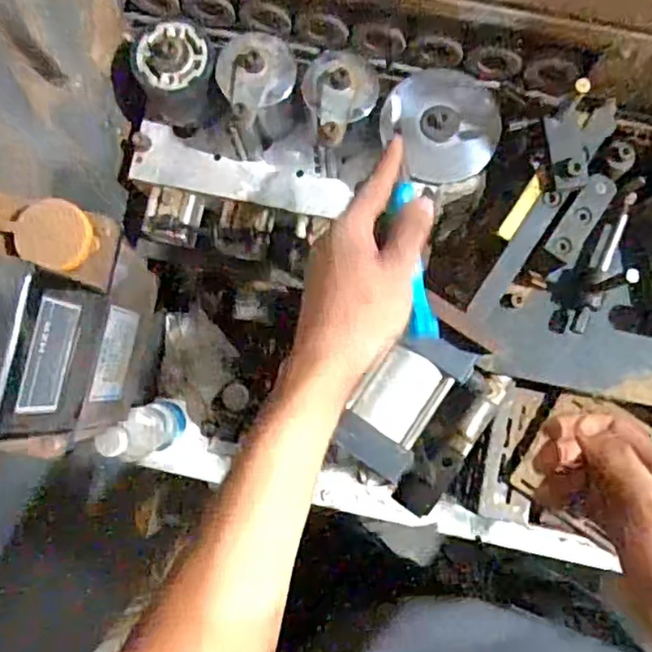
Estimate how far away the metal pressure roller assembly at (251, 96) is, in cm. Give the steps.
Edges: (256, 32), (256, 157)
Actual span: about 10.8 cm
Span in pixels = 157 - 32 = 125 px
Focal length: about 650 px
Distance = focal length * actual span / span in pixels = 650 * 10.8 / 125 = 56.2 cm
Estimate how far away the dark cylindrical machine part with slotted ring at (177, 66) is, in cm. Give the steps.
Edges: (178, 18), (178, 127)
Actual span: about 9.5 cm
Span in pixels = 127 - 18 = 109 px
Distance = focal length * actual span / span in pixels = 650 * 9.5 / 109 = 56.7 cm
